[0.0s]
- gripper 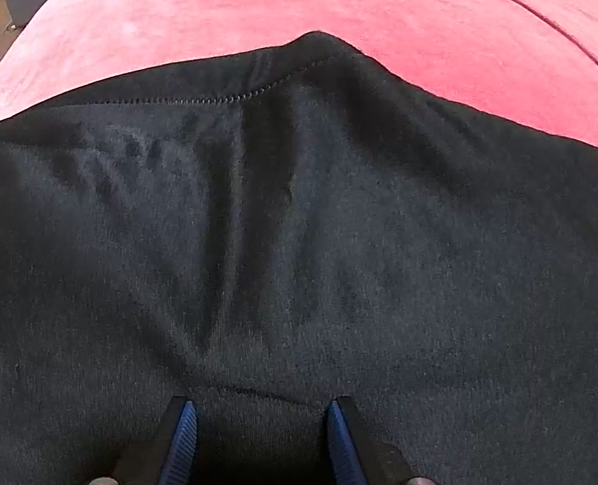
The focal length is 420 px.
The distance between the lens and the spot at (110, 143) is 15.2cm.
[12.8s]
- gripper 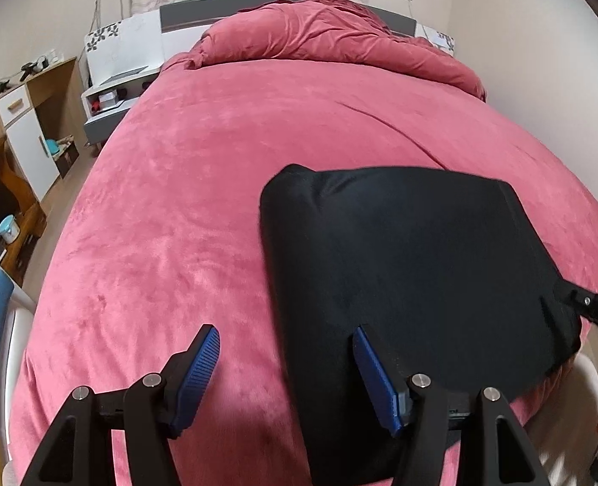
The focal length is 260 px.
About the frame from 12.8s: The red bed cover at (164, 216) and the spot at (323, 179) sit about 16.7cm from each other.
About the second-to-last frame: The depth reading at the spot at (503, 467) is 10.3cm.
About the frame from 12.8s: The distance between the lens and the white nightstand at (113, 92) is 111.1cm.
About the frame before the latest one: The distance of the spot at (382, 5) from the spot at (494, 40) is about 9.4cm.
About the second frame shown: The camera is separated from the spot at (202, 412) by 13.6cm.
